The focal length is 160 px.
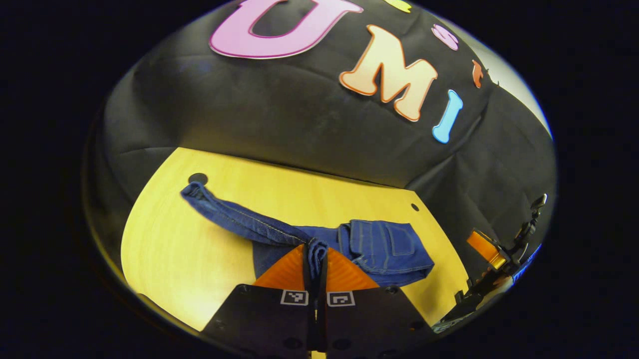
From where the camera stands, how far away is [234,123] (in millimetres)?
358

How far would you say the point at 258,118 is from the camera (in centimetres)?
36.4

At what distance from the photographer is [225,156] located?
1.462 ft

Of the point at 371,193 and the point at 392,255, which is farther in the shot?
the point at 371,193

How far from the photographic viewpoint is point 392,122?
45.0 centimetres

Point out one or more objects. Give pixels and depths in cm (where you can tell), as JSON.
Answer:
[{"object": "yellow counter", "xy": [164, 249]}, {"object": "jeans", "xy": [379, 246], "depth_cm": 34.2}]

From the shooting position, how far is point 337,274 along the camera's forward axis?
0.301ft

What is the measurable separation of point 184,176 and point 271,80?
1.178 ft

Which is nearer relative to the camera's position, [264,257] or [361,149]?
[264,257]

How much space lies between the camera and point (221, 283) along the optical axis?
17.5 cm

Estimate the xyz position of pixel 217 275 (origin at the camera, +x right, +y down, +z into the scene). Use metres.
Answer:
(-0.169, 0.175, 0.183)

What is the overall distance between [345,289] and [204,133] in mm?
510

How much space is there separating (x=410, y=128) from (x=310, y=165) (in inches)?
15.64

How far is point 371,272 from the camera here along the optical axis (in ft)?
0.90

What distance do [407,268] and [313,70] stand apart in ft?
1.93

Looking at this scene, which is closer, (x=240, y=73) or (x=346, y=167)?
(x=240, y=73)

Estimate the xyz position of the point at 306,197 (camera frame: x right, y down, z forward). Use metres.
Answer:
(-0.035, 0.046, 0.448)

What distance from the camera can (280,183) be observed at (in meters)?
0.46
